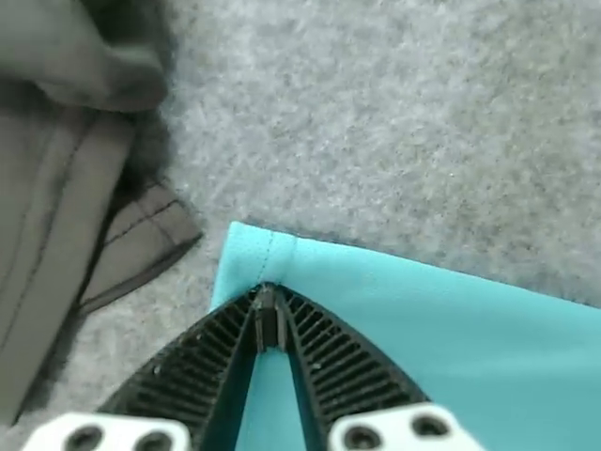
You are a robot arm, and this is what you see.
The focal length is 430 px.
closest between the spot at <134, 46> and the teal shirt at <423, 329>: the spot at <134, 46>
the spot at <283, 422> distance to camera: 0.13 meters
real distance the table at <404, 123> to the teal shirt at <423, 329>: 0.06 meters
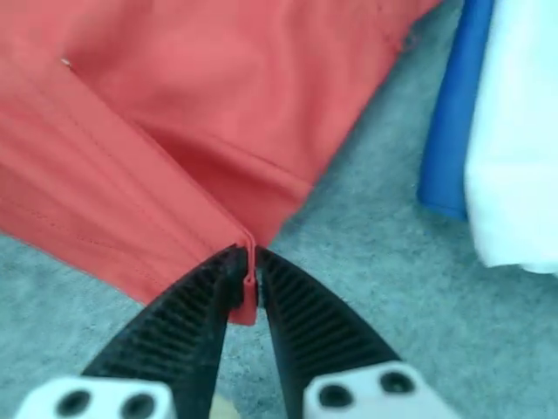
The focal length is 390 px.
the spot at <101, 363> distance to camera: 0.08 meters
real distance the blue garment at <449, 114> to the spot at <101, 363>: 0.14 meters
